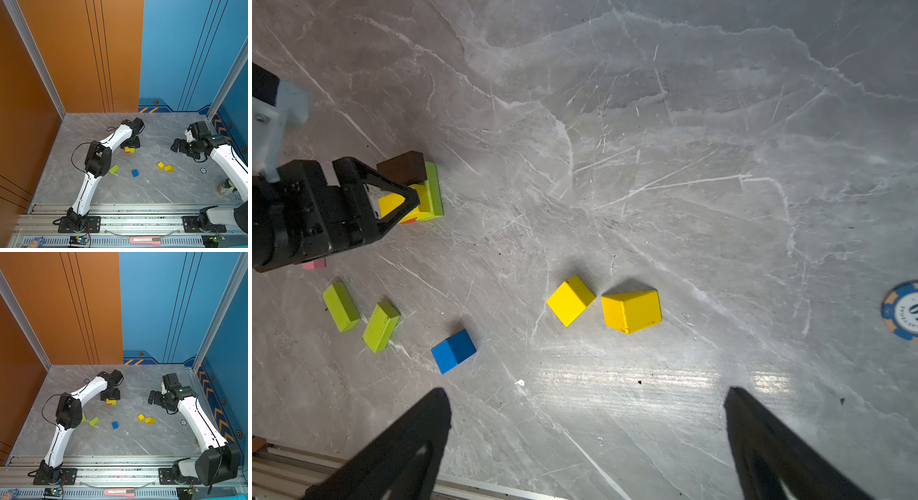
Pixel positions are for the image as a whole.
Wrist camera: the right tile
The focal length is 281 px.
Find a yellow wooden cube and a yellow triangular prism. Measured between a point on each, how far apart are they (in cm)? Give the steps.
Yellow wooden cube: pixel (571, 300), depth ≈ 25.6 cm
Yellow triangular prism: pixel (631, 310), depth ≈ 24.4 cm
Difference across the image ≈ 5.4 cm
Depth difference = 25.6 − 24.4 = 1.2 cm
Total distance = √(difference across the image² + depth difference²) = √(5.4² + 1.2²) = 5.5 cm
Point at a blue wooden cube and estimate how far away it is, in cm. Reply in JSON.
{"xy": [454, 350], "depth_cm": 31.3}
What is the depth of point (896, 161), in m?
0.20
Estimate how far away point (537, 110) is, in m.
0.29
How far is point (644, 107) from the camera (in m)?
0.25
